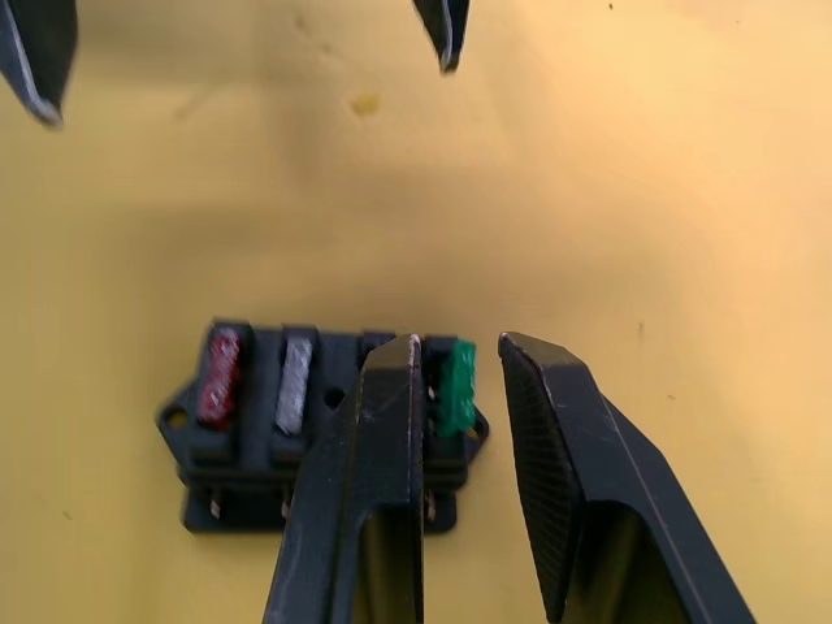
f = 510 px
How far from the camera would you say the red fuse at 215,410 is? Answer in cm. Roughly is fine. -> About 10 cm.
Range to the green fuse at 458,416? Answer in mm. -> About 107 mm.
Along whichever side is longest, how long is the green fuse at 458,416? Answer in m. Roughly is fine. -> About 0.02 m.
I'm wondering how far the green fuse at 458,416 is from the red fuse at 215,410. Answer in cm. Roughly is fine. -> About 5 cm.
